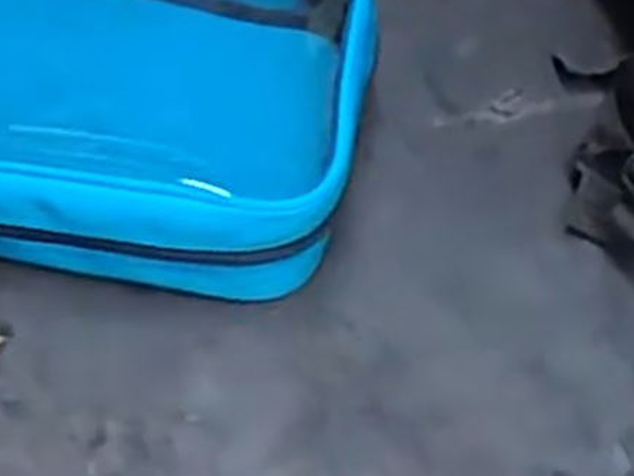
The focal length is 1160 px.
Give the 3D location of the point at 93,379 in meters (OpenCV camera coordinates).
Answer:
(-0.095, 0.060, 0.490)

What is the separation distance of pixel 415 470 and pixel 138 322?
0.14 meters

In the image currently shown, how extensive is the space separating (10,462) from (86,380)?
4.5 centimetres

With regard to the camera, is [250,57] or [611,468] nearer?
[611,468]

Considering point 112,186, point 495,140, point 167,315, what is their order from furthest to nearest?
point 495,140 → point 167,315 → point 112,186

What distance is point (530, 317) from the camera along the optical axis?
1.671ft

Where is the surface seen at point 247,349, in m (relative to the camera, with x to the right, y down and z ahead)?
(-0.030, 0.048, 0.501)

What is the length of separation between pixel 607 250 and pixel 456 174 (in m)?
0.08

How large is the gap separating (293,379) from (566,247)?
141 mm

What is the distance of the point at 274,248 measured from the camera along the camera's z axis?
478mm

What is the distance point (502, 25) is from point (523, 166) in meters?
0.10

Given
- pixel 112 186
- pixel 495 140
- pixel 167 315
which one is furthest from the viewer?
pixel 495 140

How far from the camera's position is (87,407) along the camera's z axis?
48.5cm

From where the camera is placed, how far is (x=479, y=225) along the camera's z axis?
21.12 inches

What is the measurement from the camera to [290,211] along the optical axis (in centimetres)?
45.6

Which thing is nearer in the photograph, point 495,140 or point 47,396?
point 47,396

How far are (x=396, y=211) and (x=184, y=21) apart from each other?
143 millimetres

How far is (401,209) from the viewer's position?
543mm

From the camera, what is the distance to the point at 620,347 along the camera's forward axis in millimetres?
502

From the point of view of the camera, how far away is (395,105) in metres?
0.58

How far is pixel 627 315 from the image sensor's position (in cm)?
50.9

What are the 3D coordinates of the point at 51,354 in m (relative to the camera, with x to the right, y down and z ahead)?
(-0.113, 0.050, 0.495)

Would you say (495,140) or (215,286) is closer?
(215,286)
